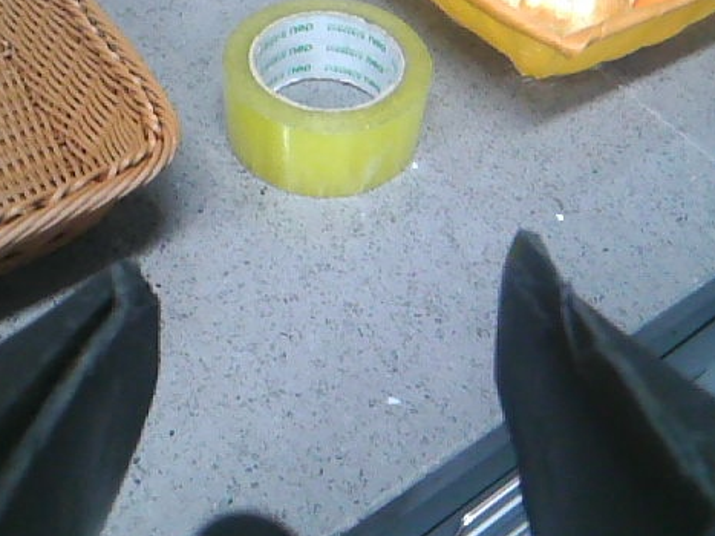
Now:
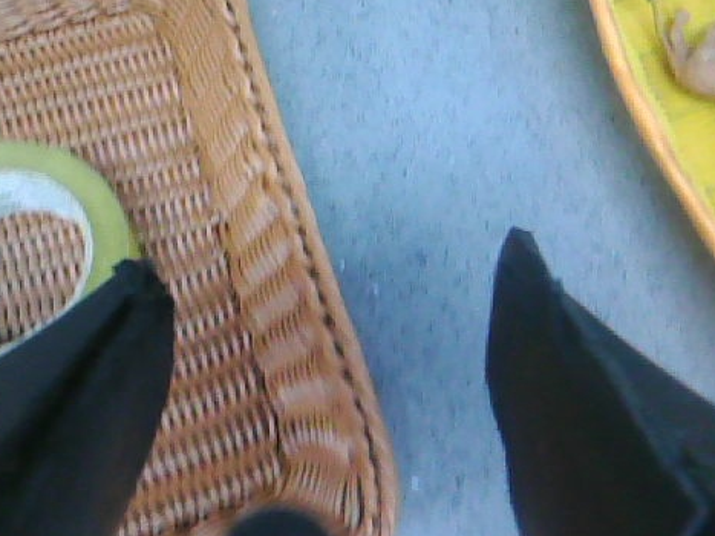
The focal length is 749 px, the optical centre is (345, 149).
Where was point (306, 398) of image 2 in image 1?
[99, 117]
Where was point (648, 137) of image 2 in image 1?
out of view
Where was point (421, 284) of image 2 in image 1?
[206, 75]
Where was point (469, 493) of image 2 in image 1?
[272, 193]
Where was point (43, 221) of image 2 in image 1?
out of view
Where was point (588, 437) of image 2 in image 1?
on the gripper
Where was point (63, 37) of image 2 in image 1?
out of view
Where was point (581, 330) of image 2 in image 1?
on the gripper
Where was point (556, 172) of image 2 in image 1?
out of view
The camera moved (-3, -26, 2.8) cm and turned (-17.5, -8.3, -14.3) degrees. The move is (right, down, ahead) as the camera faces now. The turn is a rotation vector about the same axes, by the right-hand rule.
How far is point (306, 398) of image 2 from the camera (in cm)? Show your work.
Match in image 1: (99, 117)
Lens distortion: small
Without the rotation = (99, 117) rotated by (17.5, 8.3, 14.3) degrees = (246, -166)
Parallax in y = -166 − 398 = -564 px
Pixels from centre = -166 − 149 = -315 px
Depth = (focal length × move down − pixels from centre × move ahead) / parallax = (749 × (-26) − (-315) × 2.8) / (-564) = (-19474 − (-882)) / (-564) = -18592 / (-564) = 33.0 cm
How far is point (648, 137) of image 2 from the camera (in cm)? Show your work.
Match in image 1: out of view, so can't triangulate
Estimated depth ≈ 37.5 cm
